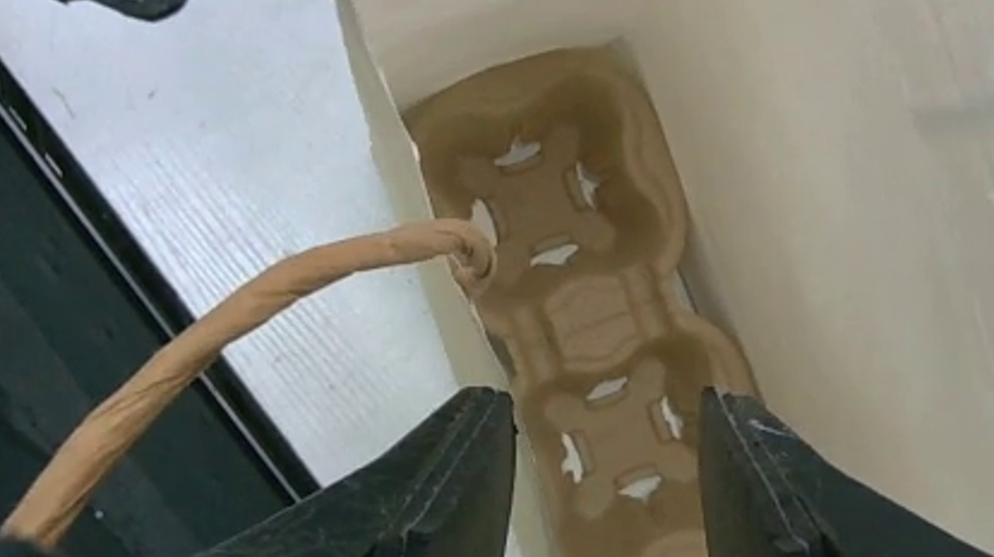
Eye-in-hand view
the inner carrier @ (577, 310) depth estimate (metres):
0.388
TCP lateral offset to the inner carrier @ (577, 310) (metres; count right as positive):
-0.009
